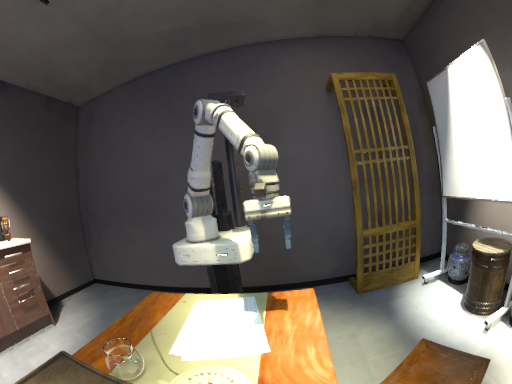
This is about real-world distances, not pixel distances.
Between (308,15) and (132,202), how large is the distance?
284.3cm

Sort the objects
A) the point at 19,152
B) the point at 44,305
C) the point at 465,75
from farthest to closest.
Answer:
the point at 19,152
the point at 44,305
the point at 465,75

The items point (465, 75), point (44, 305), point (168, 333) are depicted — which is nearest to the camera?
point (168, 333)

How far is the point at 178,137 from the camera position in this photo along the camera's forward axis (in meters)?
2.217

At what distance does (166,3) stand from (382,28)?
228.3cm

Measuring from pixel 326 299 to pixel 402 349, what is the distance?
0.929m

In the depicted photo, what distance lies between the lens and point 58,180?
6.835 ft

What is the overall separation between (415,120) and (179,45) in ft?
8.973

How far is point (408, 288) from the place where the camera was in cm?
153.0

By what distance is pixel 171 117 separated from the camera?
7.294 feet

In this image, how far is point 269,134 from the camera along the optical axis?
6.879ft

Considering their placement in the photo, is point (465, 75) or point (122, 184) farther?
point (122, 184)

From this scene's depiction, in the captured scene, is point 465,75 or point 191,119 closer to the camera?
point 465,75

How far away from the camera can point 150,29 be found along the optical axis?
1504mm

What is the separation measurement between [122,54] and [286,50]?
183.0 cm

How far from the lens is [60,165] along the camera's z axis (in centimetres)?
212.7

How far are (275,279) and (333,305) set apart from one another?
69.1cm

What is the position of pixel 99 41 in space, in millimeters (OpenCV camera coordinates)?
(-1551, -1492, 1384)

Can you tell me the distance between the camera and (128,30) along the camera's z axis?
1.408m

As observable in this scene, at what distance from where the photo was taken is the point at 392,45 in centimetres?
186.7

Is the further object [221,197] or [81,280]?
[81,280]

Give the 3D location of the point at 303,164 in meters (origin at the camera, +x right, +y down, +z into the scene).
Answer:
(0.461, -0.267, 2.065)

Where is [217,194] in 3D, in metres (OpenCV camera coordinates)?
(-0.197, 0.013, 1.098)
